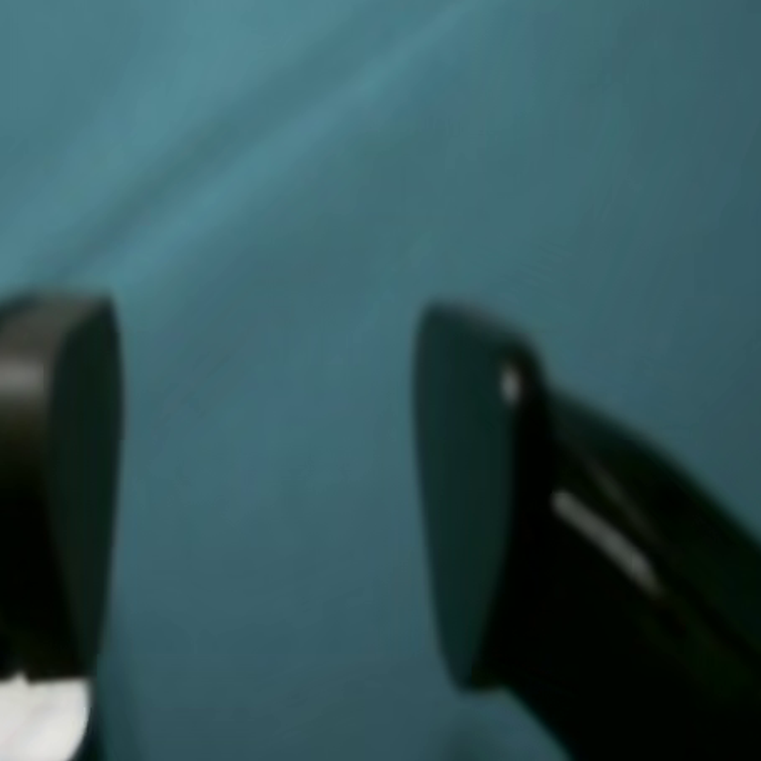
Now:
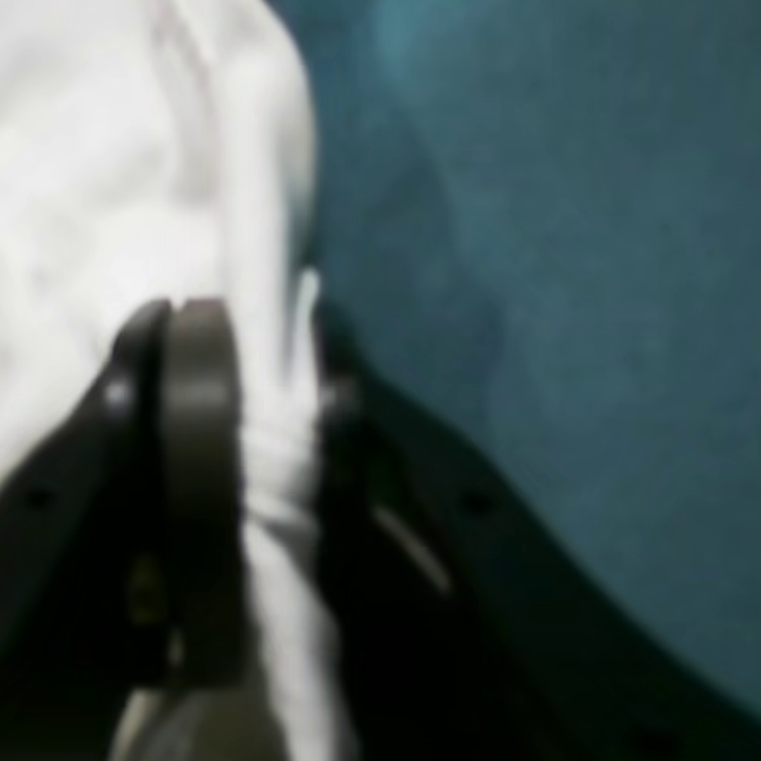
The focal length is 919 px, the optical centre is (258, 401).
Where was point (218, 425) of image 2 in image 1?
moved
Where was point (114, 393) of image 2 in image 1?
on the gripper
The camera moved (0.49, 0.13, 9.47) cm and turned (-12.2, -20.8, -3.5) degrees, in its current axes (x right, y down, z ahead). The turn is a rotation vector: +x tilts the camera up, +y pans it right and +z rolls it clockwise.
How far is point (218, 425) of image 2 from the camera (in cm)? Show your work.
In image 1: it moved, so can't triangulate
Estimated depth ≈ 9.2 cm
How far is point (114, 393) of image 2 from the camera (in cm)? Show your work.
In image 1: it moves with the camera, so can't triangulate
Estimated depth ≈ 9.4 cm
